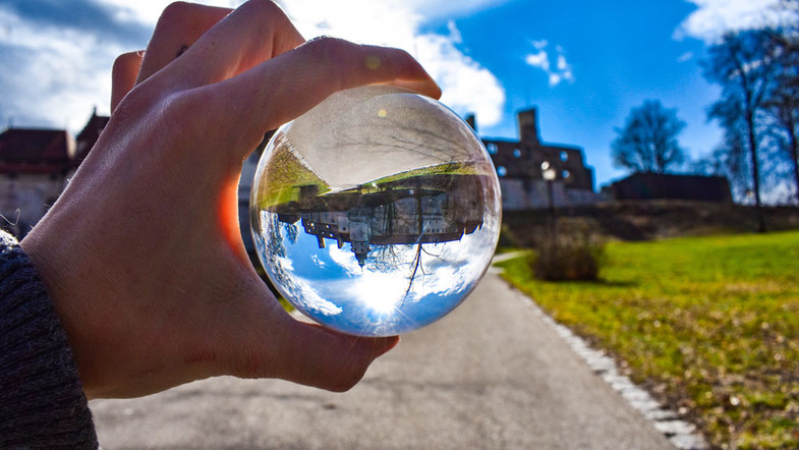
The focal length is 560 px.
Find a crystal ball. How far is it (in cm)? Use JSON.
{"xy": [376, 211], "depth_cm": 17.0}
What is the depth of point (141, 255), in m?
0.155
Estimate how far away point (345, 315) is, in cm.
18.3
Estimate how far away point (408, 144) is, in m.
0.177
